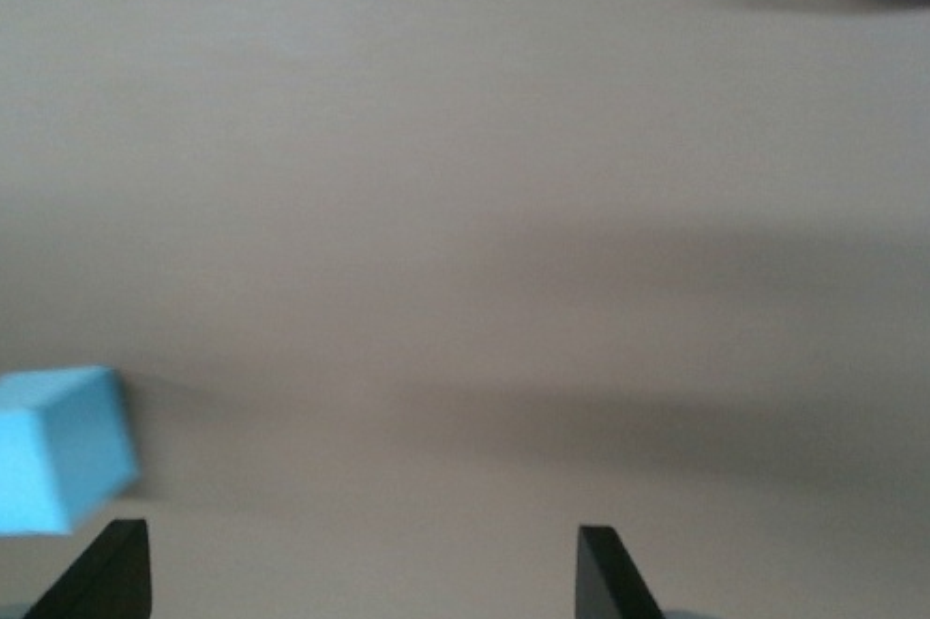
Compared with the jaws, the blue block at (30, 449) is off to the left.
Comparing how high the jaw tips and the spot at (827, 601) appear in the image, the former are higher.
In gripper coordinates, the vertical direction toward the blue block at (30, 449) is down.
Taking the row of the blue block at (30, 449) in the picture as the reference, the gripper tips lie below it.
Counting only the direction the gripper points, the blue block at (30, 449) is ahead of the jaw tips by 16 centimetres.
